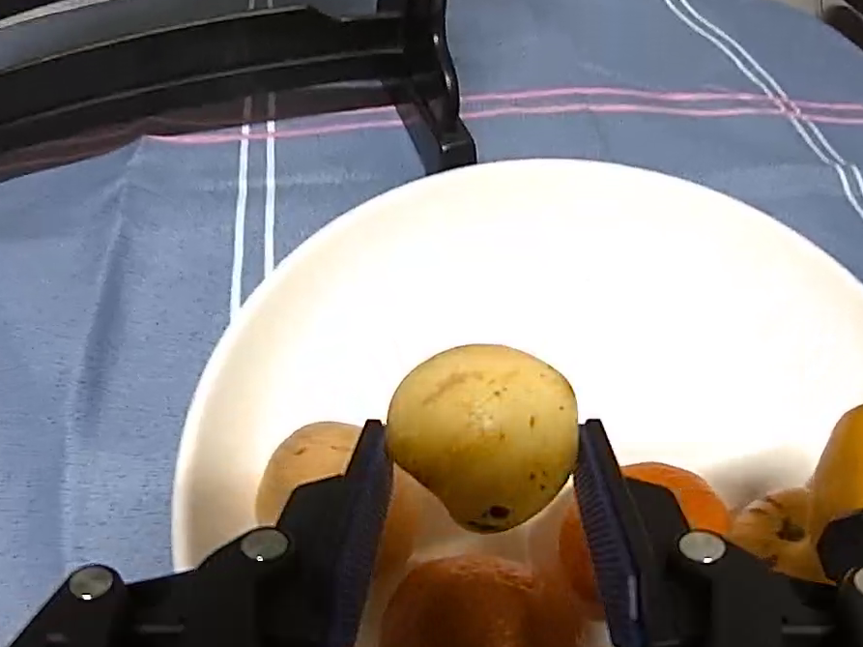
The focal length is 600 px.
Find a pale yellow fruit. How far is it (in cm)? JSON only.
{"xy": [481, 438], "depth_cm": 10.3}
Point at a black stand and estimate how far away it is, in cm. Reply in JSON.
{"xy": [143, 56], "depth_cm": 22.6}
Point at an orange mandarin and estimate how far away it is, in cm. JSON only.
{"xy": [481, 641], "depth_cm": 10.2}
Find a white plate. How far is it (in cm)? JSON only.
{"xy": [578, 269], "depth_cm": 21.9}
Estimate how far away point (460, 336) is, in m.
0.200
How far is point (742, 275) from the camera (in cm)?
22.1
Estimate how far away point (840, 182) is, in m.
0.286
